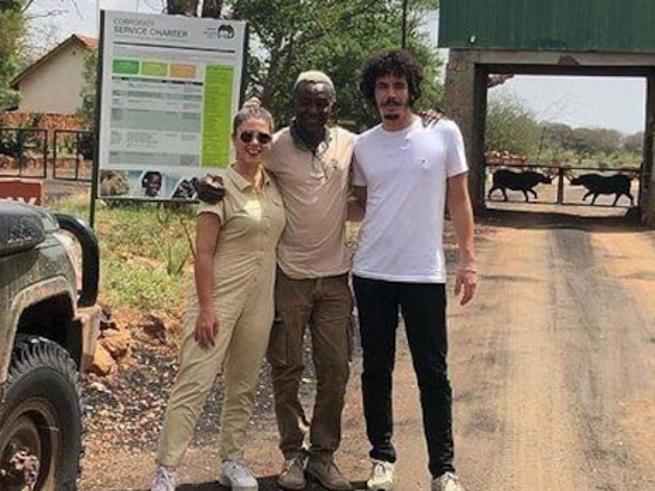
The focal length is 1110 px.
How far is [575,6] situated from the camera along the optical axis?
2119cm

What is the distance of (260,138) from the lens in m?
4.53

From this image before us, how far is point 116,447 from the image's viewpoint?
18.4 feet

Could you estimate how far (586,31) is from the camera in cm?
2118

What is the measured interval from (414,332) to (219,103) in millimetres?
4322

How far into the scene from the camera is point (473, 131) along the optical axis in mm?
22018

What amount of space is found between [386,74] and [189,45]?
4.17 meters

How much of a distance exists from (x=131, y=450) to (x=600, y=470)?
2.33 m

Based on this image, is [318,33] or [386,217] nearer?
[386,217]

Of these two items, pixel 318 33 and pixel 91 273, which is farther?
pixel 318 33

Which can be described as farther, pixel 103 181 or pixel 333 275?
pixel 103 181

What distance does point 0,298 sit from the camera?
344cm

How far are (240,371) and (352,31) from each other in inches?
917

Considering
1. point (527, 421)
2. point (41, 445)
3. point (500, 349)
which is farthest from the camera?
point (500, 349)

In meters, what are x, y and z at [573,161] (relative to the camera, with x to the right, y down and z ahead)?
(12.67, -4.31, 57.50)

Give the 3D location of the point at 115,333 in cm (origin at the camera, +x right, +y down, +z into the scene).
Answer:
(-137, 57, 713)

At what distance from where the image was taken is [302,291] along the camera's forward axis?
4.80 metres

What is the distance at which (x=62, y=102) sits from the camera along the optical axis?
66370 millimetres

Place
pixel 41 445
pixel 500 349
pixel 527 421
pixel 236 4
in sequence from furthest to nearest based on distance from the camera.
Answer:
pixel 236 4
pixel 500 349
pixel 527 421
pixel 41 445

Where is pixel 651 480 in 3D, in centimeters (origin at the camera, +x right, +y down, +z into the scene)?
(154, 112, 529)

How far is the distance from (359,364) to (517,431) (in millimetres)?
1710

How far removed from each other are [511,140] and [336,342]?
5071 centimetres

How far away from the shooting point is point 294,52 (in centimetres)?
2580
